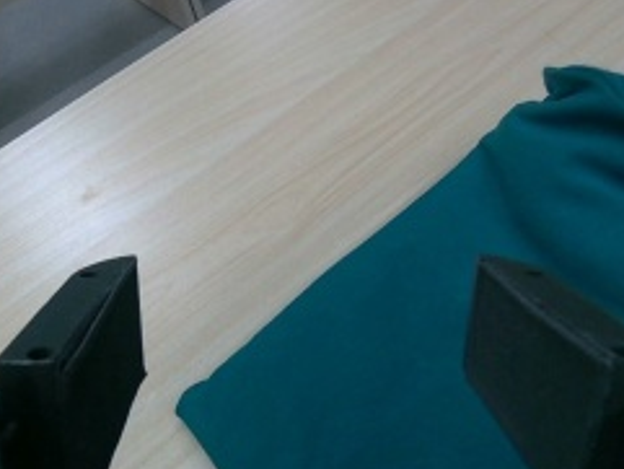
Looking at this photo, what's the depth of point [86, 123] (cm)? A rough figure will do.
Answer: 32 centimetres
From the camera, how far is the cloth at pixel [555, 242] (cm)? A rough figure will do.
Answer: 19 centimetres
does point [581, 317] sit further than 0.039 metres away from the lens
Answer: yes
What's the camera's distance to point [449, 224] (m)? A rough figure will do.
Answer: 0.21 metres
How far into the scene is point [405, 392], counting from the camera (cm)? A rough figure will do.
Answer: 18 centimetres
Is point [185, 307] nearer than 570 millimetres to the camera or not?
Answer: yes
